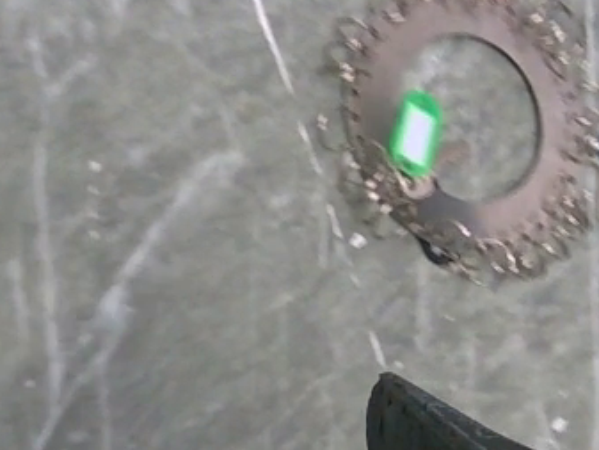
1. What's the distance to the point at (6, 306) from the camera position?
around 29.6 cm
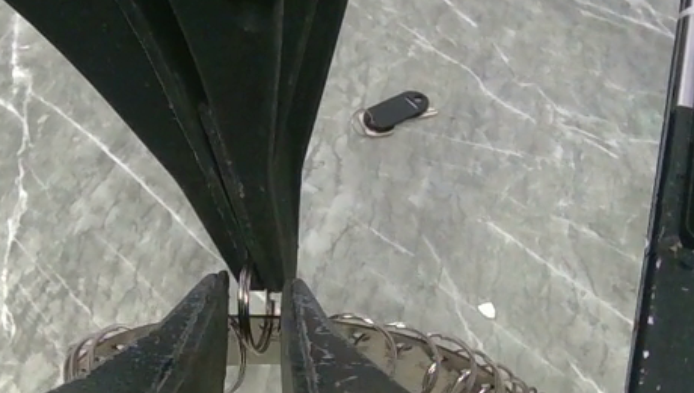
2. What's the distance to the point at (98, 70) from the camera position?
around 10.5 cm
